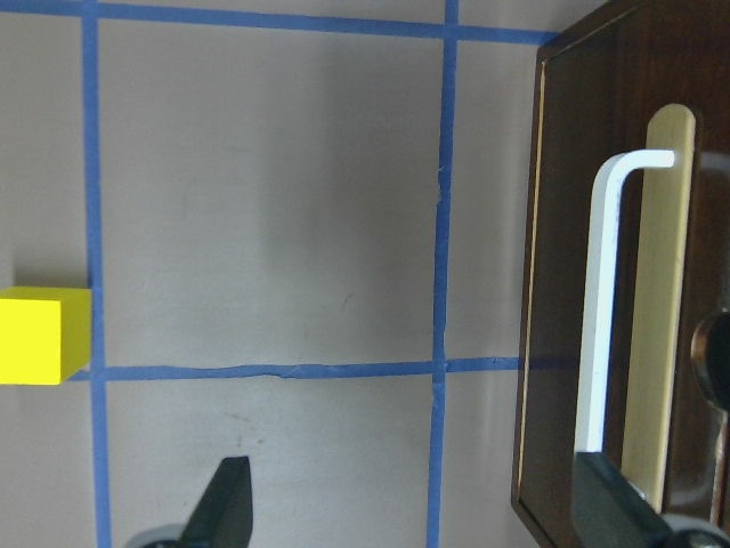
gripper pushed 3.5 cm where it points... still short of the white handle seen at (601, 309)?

Yes.

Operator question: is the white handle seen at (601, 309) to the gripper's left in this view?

No.

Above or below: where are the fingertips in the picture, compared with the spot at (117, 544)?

Above.

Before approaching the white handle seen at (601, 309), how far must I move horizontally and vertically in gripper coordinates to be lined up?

Right: 9.4 cm, up: 3.2 cm.

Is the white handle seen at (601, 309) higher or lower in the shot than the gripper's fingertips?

Higher.

